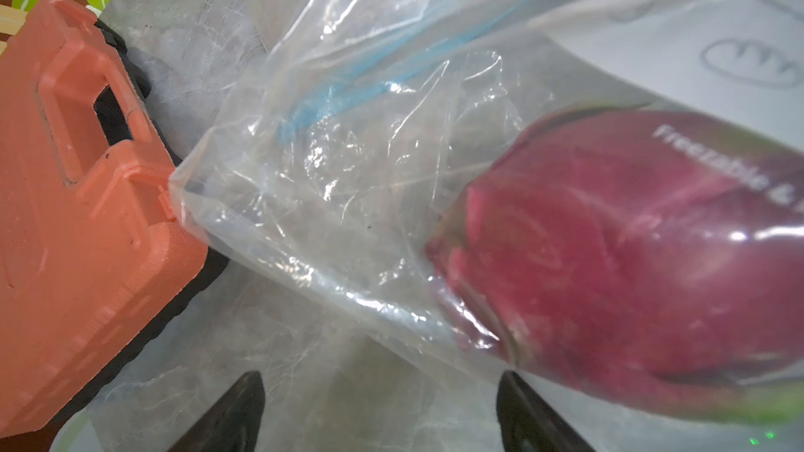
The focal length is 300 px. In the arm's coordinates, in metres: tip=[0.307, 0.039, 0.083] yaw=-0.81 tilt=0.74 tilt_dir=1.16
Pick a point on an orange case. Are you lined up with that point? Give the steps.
Orange case: at (77, 254)
Going straight down, the gripper lands at: (423, 347)
Error right in the picture ≈ -0.197 m
Error up in the picture ≈ 0.050 m
Picture right, in the arm's axes = (cos(yaw), sin(yaw)) = (cos(-0.81), sin(-0.81)) = (0.689, -0.724)
Picture up, in the arm's axes = (-sin(yaw), cos(yaw)) = (0.724, 0.689)
Move = error right × picture right + error up × picture up = -0.197 × (0.689, -0.724) + 0.050 × (0.724, 0.689) = (-0.100, 0.177) m
New position = tip + move = (0.307, 0.039) + (-0.100, 0.177) = (0.207, 0.216) m
Distance to move = √((-0.100)² + 0.177²) = 0.203 m
Lined up (within 0.02 m)? 0.203 ≥ 0.02, so no
